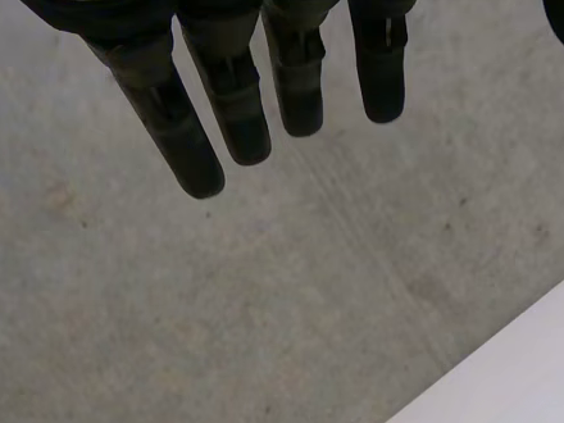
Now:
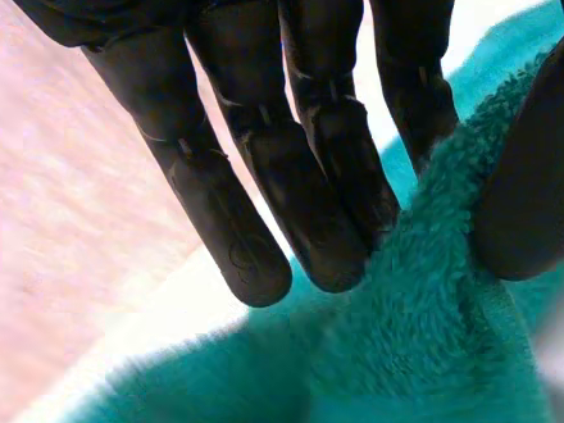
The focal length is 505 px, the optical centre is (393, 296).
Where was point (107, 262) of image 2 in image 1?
[338, 388]
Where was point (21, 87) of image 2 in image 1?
[299, 225]
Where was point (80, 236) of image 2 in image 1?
[320, 361]
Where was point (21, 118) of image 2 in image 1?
[293, 251]
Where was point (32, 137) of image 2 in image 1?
[299, 268]
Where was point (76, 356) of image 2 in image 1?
out of view
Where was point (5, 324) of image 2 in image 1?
out of view
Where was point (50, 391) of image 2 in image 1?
out of view
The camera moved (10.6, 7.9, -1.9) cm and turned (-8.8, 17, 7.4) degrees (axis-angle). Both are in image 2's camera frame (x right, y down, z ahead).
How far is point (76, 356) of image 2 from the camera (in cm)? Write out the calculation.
Match in image 1: out of view, so can't triangulate
Depth ≈ 57.8 cm
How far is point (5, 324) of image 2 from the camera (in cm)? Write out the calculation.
Match in image 1: out of view, so can't triangulate
Depth ≈ 53.8 cm
